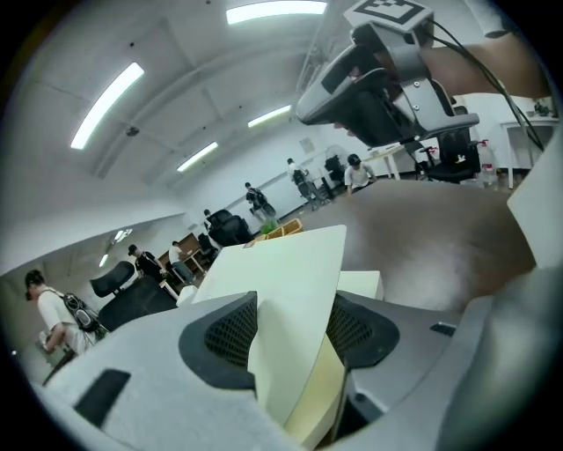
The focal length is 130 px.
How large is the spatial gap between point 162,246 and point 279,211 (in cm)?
477.4

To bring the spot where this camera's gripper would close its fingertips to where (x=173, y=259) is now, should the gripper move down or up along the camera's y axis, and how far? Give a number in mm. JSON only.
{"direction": "down", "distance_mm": 1035}

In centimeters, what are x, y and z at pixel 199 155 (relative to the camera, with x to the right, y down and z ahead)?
(-209.7, -168.2, 268.8)

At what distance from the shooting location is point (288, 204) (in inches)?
190.15

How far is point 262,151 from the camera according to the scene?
4.171 meters

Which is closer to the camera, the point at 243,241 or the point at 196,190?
the point at 243,241

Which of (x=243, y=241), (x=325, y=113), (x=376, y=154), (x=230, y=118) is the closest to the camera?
(x=325, y=113)

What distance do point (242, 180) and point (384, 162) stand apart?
4294 mm

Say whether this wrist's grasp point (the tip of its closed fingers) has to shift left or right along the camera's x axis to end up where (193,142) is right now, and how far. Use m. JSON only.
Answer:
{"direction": "left", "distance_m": 2.447}

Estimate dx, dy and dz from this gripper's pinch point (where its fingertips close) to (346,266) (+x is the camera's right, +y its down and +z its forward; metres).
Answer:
(0.136, 0.046, 0.183)

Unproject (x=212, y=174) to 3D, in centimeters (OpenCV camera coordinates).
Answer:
(-248.0, -169.0, 402.7)

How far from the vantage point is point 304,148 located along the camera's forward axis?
4403mm

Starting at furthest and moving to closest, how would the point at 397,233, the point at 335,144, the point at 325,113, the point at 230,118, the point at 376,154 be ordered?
the point at 335,144, the point at 230,118, the point at 376,154, the point at 397,233, the point at 325,113

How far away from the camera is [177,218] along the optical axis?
157.57 inches

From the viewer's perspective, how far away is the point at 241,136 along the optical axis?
3.804m

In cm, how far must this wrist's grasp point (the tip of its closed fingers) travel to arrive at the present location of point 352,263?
23.7

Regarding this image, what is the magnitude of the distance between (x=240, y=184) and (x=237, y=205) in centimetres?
74.7

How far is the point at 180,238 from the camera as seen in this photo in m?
4.163

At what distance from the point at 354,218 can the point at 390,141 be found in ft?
1.319

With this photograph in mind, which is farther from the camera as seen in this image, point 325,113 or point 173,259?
point 173,259

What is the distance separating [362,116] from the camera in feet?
0.312

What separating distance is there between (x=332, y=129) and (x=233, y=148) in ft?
10.733

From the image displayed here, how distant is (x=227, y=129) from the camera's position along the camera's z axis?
299.8 centimetres

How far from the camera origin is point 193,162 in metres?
3.455

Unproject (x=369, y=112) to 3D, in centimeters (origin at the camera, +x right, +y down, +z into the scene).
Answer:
(7.7, -10.4, 8.9)

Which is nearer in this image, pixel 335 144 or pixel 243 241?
pixel 243 241

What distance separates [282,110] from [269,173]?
6.643 feet
